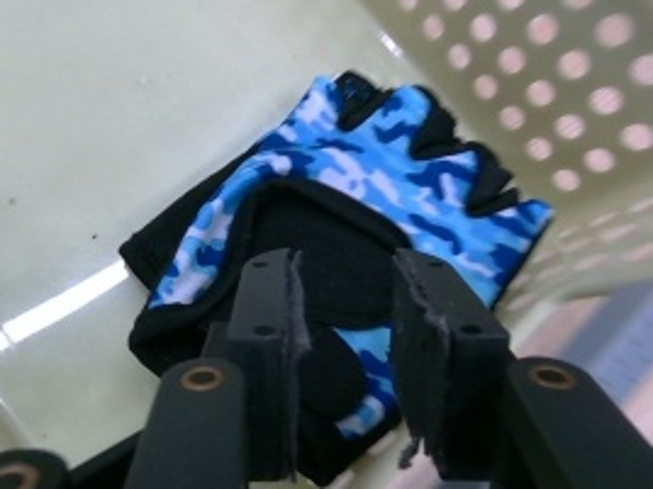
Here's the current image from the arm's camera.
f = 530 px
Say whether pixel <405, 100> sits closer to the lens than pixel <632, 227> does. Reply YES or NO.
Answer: NO.
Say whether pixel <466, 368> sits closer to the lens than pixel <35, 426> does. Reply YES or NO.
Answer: YES.
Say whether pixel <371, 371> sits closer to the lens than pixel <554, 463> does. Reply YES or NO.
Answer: NO.
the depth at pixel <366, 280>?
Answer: 148 mm.
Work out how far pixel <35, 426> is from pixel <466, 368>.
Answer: 131 mm.
